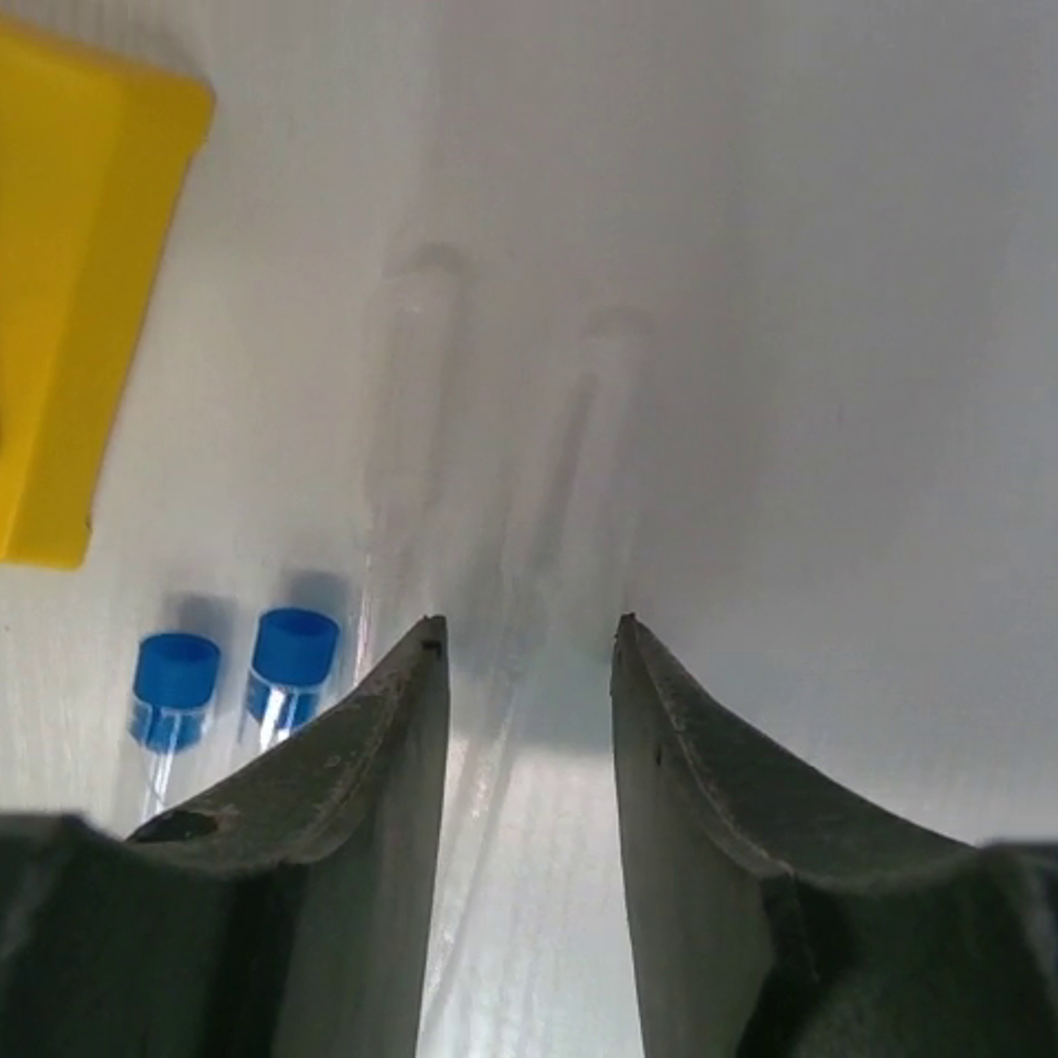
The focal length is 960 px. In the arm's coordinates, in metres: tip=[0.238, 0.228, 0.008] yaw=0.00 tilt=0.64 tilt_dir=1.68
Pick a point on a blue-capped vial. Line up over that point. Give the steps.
Blue-capped vial: at (294, 648)
Where the gripper would land: (531, 630)
Error right in the picture ≈ -0.036 m
Error up in the picture ≈ -0.001 m
Picture right, in the arm's axes = (cos(yaw), sin(yaw)) = (cos(0.00), sin(0.00)) = (1.000, 0.000)
Picture up, in the arm's axes = (-sin(yaw), cos(yaw)) = (0.000, 1.000)
Move = error right × picture right + error up × picture up = -0.036 × (1.000, 0.000) + (-0.001) × (0.000, 1.000) = (-0.036, -0.001) m
Target = tip + move = (0.238, 0.228) + (-0.036, -0.001) = (0.202, 0.227) m
Distance to move = √((-0.036)² + (-0.001)²) = 0.036 m
Lined up before moving (within 0.02 m)? 0.036 ≥ 0.02, so no
